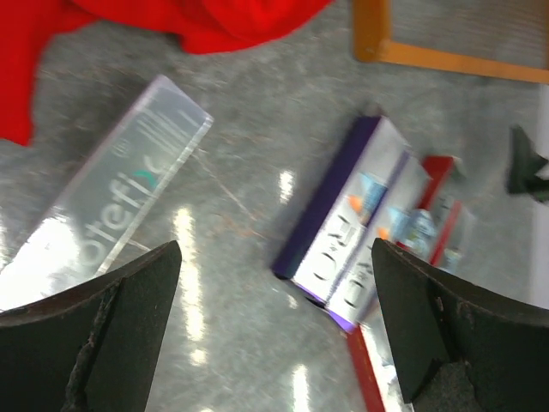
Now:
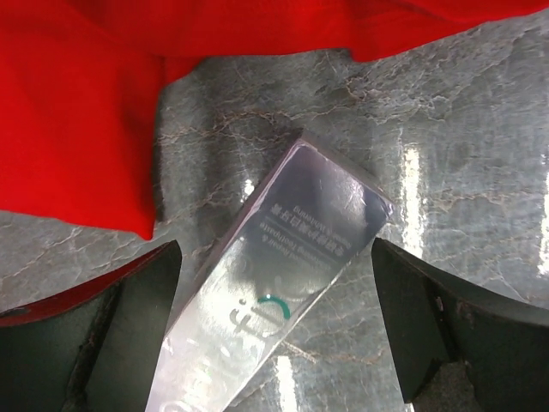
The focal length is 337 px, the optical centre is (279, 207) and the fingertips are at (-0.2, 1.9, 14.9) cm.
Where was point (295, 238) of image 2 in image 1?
[158, 130]
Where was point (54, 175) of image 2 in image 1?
out of view
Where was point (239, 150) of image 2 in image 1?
[104, 91]
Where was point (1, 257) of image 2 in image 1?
out of view
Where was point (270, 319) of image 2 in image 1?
[141, 188]
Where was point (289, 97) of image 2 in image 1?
[141, 64]
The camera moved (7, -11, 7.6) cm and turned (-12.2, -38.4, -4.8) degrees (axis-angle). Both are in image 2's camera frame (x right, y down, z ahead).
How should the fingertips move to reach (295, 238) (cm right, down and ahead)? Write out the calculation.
In image 1: (158, 130)
Lens distortion: small
Corrected for the turn = (158, 130) rotated by (12.2, 38.4, 4.8) degrees = (404, 46)
Shift in y = 46 − 238 = -192 px
Pixels from centre = 46 − 207 = -161 px
Depth = (focal length × move down − pixels from centre × move ahead) / shift = (337 × (-11) − (-161) × 7.6) / (-192) = (-3707 − (-1223.6)) / (-192) = -2483.4 / (-192) = 12.9 cm
Right of the camera = (x − centre x) × depth / focal length = (295 − 279) × 12.9 / 337 = 0.6 cm
Down from the camera = (y − centre y) × depth / focal length = (238 − 207) × 12.9 / 337 = 1.2 cm
Offset = (right, down, depth) − fingertips = (0.6, 1.2, 12.9) − (-0.2, 1.9, 14.9) = (0.8, -0.7, -2.0) cm
Would the fingertips close on that exact spot? no
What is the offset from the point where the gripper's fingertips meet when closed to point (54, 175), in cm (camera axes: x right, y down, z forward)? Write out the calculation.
In image 1: out of view, so can't triangulate
Estimated depth ≈ 15.2 cm
Right of the camera ≈ -10.3 cm
Down from the camera ≈ -1.5 cm
Offset = (right, down, depth) − fingertips = (-10.3, -1.5, 15.2) − (-0.2, 1.9, 14.9) = (-10.1, -3.4, 0.3) cm
Would the fingertips close on that exact spot? no
